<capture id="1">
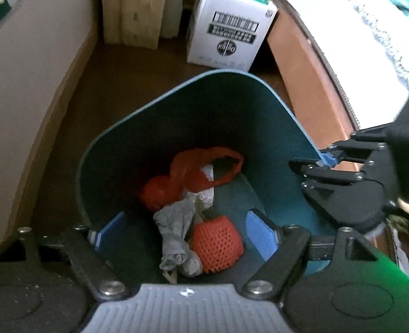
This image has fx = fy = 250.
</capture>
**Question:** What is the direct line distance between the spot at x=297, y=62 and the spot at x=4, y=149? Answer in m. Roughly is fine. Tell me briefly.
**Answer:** roughly 0.61 m

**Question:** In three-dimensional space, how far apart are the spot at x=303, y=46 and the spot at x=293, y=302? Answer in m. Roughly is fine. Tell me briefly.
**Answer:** Roughly 0.59 m.

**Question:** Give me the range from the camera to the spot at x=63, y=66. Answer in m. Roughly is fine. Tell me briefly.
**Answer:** Somewhere near 0.48 m.

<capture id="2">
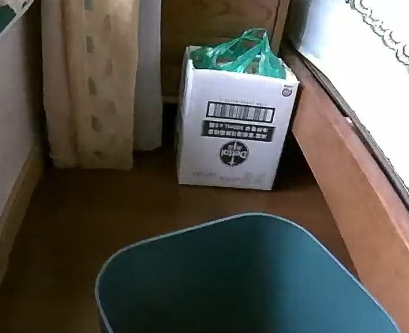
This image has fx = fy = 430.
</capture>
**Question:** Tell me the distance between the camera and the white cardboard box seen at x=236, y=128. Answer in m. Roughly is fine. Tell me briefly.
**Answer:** Roughly 0.87 m from the viewpoint.

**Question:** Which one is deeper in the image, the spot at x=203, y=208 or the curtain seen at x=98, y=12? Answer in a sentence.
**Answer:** The spot at x=203, y=208 lies farther out.

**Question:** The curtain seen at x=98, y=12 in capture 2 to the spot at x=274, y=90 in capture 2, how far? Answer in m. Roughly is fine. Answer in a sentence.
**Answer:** It's about 0.37 m.

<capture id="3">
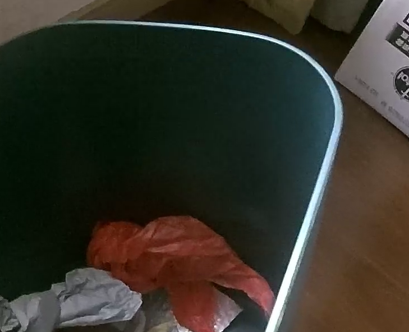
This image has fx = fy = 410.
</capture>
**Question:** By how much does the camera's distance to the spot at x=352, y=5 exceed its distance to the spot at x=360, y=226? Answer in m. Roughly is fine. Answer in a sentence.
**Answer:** It's 0.15 m deeper.

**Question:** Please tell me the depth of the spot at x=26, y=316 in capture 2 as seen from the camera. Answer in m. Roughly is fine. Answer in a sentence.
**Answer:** It's 0.62 m away.

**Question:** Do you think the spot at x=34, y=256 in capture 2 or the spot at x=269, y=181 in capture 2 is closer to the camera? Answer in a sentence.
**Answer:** The spot at x=34, y=256 in capture 2 is the nearer one.

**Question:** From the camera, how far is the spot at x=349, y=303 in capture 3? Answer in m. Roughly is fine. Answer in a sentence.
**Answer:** That's 0.44 m.

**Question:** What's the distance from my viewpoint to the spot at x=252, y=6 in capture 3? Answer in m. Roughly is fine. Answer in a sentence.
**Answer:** The depth is 0.69 m.

